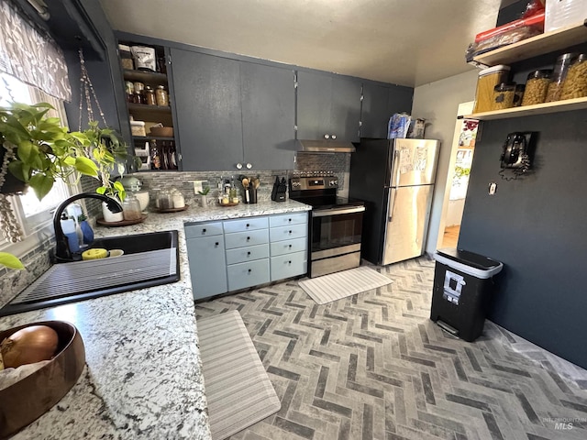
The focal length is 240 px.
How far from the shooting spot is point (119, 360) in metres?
0.60

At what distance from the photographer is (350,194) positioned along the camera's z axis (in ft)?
11.5

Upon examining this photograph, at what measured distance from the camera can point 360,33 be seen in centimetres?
184

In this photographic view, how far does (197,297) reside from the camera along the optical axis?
91.2 inches

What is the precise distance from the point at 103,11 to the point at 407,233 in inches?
140

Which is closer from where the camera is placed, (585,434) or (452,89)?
(585,434)

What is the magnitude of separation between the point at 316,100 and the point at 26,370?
2.86 m

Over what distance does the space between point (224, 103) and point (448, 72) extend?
253cm

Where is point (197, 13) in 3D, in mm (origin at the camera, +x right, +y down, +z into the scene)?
(-644, -1390, 1599)

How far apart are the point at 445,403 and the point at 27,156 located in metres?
2.13

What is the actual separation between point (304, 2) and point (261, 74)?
98 cm

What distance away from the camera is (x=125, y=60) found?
1949mm

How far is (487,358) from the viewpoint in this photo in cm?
174

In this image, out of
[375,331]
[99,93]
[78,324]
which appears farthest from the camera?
[375,331]

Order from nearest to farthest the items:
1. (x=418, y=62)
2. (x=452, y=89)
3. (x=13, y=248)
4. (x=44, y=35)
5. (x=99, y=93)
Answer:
(x=13, y=248)
(x=44, y=35)
(x=99, y=93)
(x=418, y=62)
(x=452, y=89)

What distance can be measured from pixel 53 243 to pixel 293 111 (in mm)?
2259

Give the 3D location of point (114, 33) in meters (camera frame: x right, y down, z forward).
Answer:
(-1.37, -1.43, 1.82)

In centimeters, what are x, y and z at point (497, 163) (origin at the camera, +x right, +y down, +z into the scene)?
(159, -44, 186)

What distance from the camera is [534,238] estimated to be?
172cm

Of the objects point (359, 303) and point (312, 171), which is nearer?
point (359, 303)

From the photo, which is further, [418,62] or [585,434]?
[418,62]

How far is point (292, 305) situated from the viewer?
237 cm

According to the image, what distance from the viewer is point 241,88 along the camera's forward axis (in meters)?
2.31
